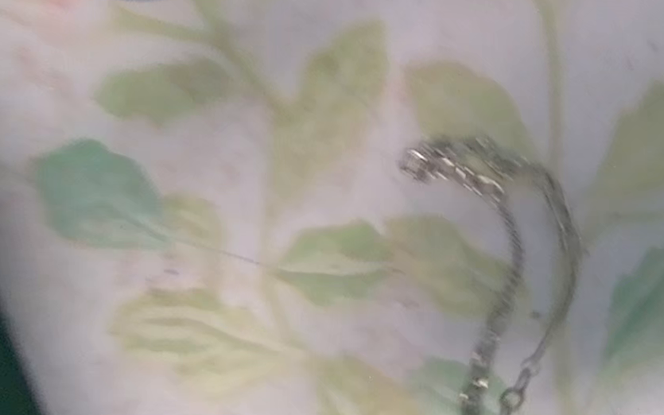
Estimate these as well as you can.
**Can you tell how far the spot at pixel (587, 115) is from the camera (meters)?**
0.139 m

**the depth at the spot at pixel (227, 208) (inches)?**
6.9 in

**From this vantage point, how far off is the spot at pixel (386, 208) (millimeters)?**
158 mm

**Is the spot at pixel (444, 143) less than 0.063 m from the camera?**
No

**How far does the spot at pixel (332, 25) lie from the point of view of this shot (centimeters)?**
16.6 cm

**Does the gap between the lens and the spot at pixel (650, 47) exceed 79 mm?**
Yes

